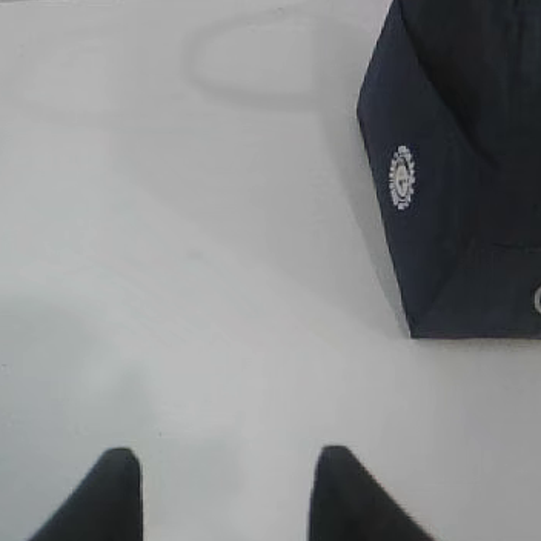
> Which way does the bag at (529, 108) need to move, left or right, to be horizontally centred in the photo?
Left.
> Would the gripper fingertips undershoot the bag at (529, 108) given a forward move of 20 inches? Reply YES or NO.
NO.
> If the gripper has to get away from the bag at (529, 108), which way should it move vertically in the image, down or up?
Down.
